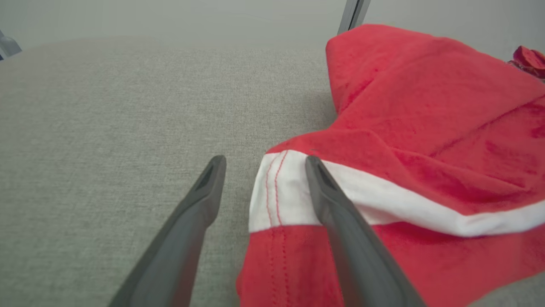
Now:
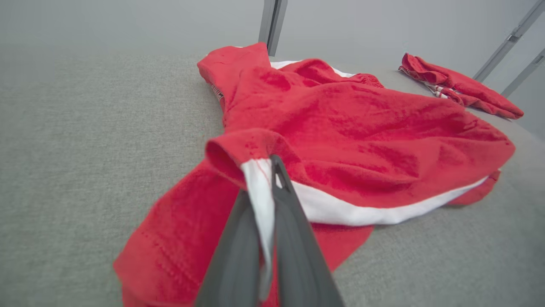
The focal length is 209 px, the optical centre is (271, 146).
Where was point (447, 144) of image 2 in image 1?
out of view
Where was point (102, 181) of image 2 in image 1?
[246, 152]
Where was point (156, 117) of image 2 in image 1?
[278, 100]
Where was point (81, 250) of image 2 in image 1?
[242, 209]
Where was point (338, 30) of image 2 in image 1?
[428, 20]
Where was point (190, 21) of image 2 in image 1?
[274, 16]
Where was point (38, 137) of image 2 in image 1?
[186, 111]
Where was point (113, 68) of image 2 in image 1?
[229, 57]
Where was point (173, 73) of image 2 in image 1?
[280, 61]
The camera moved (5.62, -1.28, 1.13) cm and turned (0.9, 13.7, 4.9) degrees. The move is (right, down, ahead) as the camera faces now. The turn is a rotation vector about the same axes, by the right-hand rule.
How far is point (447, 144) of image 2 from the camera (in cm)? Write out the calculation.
In image 1: out of view, so can't triangulate
Estimated depth ≈ 17.2 cm
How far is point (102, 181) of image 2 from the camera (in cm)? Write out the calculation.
In image 1: (246, 152)
Lens distortion: small
With the camera's turn undone = (246, 152) rotated by (-0.9, -13.7, -4.9) degrees = (194, 160)
Disparity in x = 194 - 102 = 92 px
Pixels from centre = 194 - 271 = -77 px
Depth = (focal length · move right - pixels from centre · move ahead) / disparity = (209 · 5.62 - (-77) · 1.13) / 92 = (1174.58 - (-87.01)) / 92 = 1261.59 / 92 = 13.7 cm
